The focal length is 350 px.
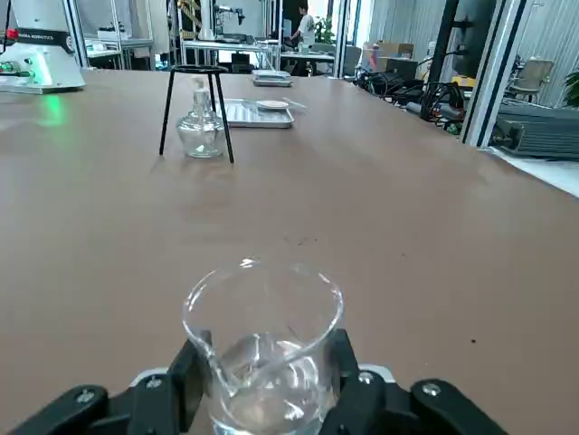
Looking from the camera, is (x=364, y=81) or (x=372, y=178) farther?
(x=364, y=81)

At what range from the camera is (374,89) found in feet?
4.414

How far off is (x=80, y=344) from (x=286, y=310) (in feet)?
0.414

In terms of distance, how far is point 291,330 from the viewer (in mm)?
205

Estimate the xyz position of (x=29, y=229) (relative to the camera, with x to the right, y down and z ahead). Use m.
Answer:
(-0.242, 0.010, 0.322)

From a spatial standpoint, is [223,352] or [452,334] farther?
[452,334]

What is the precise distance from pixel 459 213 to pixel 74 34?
1708mm

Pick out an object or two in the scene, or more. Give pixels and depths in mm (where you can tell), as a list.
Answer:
- alcohol lamp (201, 131): 505 mm
- beaker (262, 349)

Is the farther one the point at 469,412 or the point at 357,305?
the point at 357,305

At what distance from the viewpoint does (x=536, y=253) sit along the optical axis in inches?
13.37

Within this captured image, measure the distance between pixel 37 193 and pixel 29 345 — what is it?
24.7 centimetres

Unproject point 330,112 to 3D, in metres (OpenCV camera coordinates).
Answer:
(0.104, -0.277, 0.913)

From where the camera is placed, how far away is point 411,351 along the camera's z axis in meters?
0.222

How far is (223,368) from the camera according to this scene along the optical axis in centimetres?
13.8

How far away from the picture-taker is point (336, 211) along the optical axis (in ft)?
1.300

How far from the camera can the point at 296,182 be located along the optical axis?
465 mm

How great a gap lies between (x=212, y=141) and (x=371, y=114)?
553mm

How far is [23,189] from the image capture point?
39.7cm
